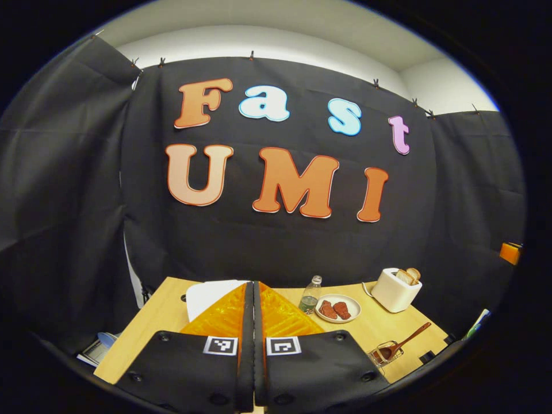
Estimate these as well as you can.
From the lens, point <200, 233> is about 82 centimeters away.
From the lens, point <133, 282> is about 80 centimeters away.
From the lens, point <113, 130> is about 57 centimeters away.
